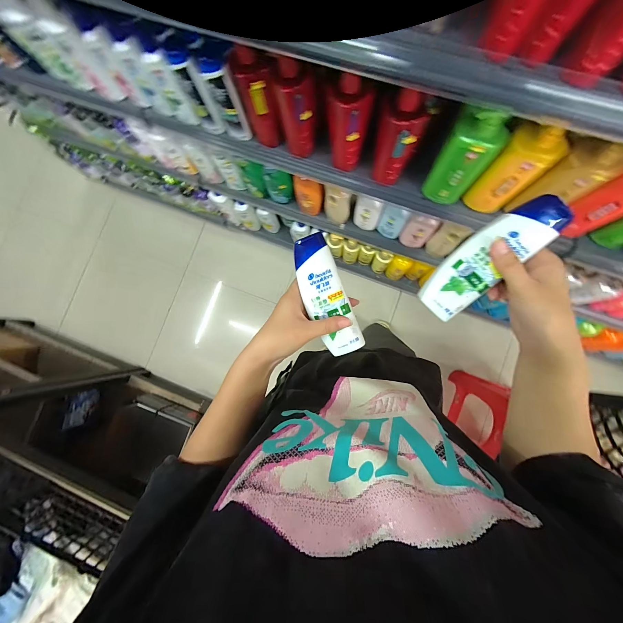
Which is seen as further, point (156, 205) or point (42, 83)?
point (156, 205)

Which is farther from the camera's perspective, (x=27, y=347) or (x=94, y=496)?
(x=27, y=347)

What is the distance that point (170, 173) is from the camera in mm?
1123

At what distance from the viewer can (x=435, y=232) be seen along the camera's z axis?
86.2cm

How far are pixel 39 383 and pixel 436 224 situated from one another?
1.531 metres

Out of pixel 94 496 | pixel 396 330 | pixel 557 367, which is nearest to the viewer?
pixel 557 367

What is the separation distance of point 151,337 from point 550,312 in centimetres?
216.9

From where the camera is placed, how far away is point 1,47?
29.41 inches

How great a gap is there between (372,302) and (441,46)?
3.625 ft

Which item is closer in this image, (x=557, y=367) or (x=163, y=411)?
(x=557, y=367)

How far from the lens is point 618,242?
58.9 cm

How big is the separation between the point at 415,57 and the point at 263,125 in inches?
14.97

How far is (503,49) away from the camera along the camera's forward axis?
34.0 cm

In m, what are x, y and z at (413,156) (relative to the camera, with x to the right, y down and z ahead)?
(0.252, -0.382, 0.658)

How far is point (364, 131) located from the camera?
1.914 ft

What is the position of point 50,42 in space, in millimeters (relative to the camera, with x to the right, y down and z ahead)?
(-623, -642, 637)

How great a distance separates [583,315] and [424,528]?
1.170 meters

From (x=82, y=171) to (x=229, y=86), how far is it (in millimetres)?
1335

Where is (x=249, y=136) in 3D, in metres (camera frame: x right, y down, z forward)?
(-0.165, -0.469, 0.717)

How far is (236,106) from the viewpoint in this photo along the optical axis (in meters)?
0.622

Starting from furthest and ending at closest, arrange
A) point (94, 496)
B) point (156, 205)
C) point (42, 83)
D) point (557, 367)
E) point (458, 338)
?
point (156, 205) → point (458, 338) → point (42, 83) → point (94, 496) → point (557, 367)

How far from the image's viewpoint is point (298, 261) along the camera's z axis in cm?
35.8

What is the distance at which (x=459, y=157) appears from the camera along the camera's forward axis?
0.521 m
